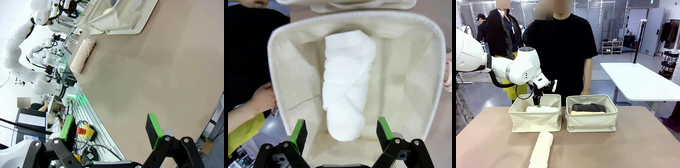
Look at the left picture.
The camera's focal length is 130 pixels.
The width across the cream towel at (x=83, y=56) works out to seven centimetres.
